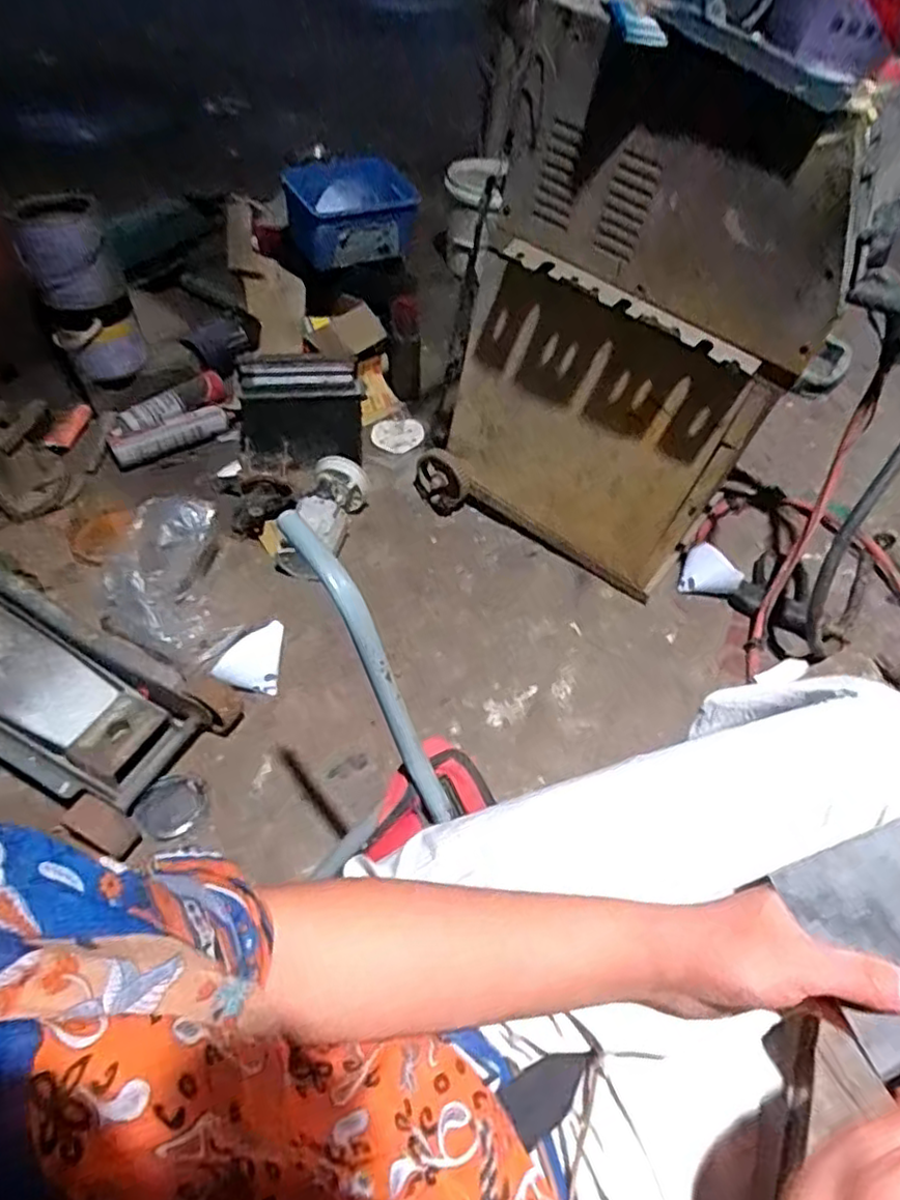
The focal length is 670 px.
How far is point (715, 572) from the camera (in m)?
1.214
